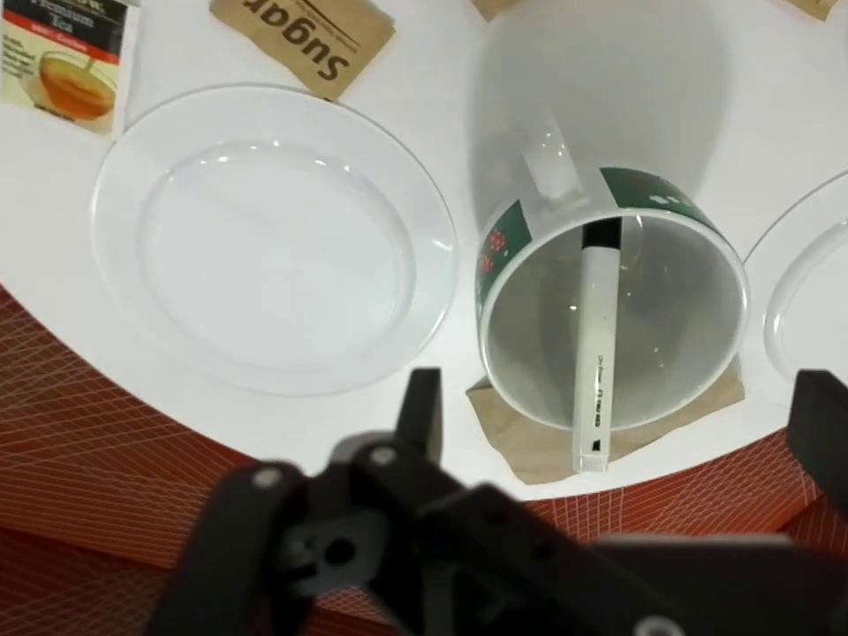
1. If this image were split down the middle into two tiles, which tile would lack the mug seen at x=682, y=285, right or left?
left
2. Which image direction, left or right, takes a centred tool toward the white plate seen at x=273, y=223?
left
